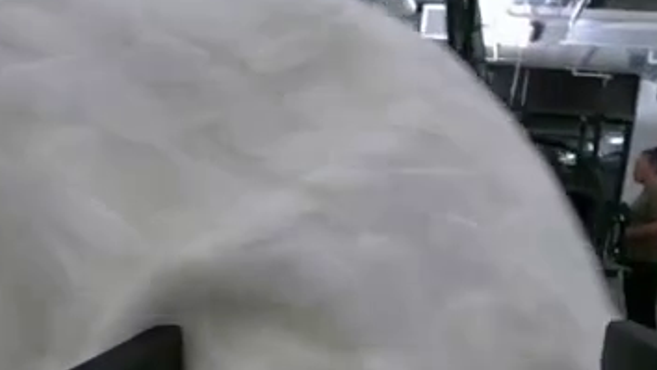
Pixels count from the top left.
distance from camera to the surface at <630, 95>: 521.0 cm
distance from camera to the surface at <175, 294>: 10.6 cm
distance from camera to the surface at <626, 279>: 454.3 cm
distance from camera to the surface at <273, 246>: 10.9 cm
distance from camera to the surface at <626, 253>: 455.0 cm
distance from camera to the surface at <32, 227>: 11.8 cm
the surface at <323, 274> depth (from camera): 10.8 cm
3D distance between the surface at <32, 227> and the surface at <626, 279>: 506.1 cm
